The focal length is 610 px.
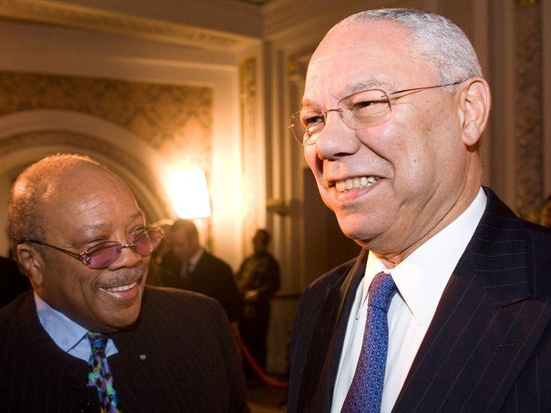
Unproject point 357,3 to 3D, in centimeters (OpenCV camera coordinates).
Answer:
(79, -197, 589)

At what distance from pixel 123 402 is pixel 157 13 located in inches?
224

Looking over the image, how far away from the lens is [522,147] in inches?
182

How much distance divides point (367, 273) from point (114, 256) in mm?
689

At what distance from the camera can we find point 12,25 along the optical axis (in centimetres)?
673

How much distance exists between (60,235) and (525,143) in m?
3.90

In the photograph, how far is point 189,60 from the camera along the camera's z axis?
25.1 feet

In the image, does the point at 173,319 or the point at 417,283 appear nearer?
the point at 417,283

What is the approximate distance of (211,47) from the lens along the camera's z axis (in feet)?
25.1

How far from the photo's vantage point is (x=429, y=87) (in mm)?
1118

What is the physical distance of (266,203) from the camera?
7.36 meters

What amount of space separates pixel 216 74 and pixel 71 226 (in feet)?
21.1

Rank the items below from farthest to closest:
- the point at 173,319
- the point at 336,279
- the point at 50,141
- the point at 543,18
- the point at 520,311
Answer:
the point at 50,141 → the point at 543,18 → the point at 173,319 → the point at 336,279 → the point at 520,311

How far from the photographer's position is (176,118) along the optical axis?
25.1 ft

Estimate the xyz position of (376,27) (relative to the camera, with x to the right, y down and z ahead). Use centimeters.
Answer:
(19, -34, 115)

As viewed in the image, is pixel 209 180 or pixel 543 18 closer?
pixel 543 18

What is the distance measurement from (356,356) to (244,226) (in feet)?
21.1

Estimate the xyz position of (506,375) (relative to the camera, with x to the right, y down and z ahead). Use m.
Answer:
(0.37, 0.27, 0.97)

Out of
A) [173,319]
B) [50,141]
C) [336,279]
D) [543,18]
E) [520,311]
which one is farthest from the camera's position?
[50,141]

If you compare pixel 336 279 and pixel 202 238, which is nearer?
pixel 336 279

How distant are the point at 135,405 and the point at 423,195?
100cm

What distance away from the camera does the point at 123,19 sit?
657cm

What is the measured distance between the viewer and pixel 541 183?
4.56m
